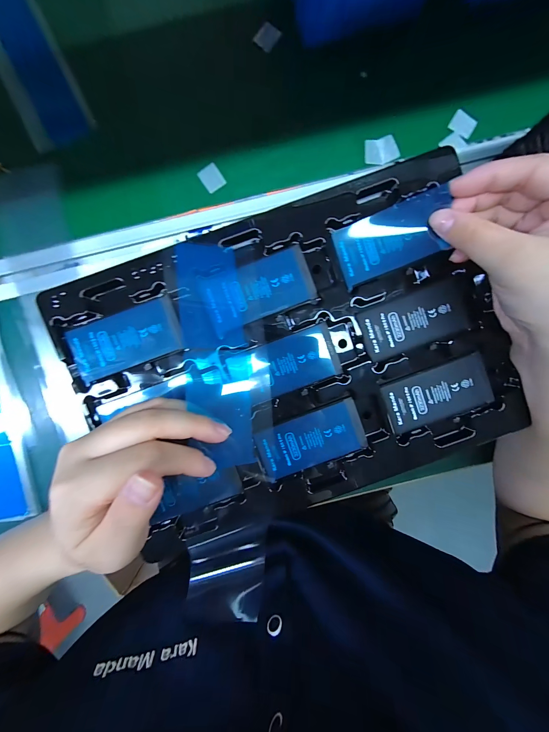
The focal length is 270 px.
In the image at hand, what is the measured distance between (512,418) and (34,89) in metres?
0.54

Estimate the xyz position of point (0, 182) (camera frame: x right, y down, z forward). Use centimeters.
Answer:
(-27.4, -18.3, 26.6)

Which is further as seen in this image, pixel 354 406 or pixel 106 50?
pixel 106 50

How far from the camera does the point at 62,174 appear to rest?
10.59 inches

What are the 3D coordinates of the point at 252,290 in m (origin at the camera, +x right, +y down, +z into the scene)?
(-0.017, -0.059, 0.206)

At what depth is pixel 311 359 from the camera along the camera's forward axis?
212 mm

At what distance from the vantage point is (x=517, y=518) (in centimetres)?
25.9

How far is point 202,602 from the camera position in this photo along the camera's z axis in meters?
0.22

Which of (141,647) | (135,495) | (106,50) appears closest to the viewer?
(135,495)

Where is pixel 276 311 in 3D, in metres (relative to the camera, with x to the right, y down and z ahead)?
(0.002, -0.043, 0.210)

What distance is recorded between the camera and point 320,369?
0.698ft

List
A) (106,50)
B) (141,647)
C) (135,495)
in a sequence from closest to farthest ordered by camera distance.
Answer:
(135,495)
(141,647)
(106,50)

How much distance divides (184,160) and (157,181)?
0.130ft

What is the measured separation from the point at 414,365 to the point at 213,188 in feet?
0.86

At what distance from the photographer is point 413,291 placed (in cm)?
21.1

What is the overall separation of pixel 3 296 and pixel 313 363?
0.33 metres

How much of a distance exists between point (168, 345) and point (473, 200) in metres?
0.24

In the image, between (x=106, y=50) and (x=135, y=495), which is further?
(x=106, y=50)

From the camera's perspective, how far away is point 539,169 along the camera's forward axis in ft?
0.48

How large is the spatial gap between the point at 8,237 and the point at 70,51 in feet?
0.63

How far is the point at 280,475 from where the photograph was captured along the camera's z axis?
0.22m

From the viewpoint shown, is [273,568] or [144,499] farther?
[273,568]

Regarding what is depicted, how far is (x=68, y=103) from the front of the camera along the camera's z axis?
26.6cm
